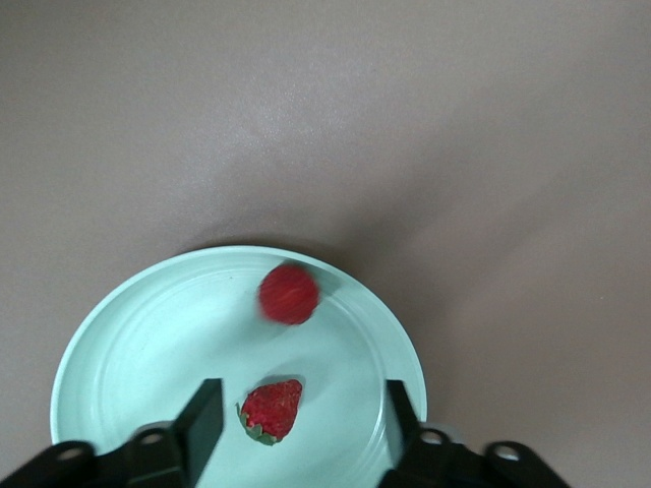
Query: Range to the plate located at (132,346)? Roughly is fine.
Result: The plate located at (132,346) sits about 0.21 meters away.
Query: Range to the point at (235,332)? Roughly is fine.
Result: The point at (235,332) sits about 0.22 meters away.
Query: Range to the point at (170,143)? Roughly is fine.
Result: The point at (170,143) sits about 0.21 meters away.
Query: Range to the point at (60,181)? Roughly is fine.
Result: The point at (60,181) sits about 0.21 meters away.
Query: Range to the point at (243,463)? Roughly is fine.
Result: The point at (243,463) sits about 0.24 meters away.
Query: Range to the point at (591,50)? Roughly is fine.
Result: The point at (591,50) sits about 0.22 meters away.
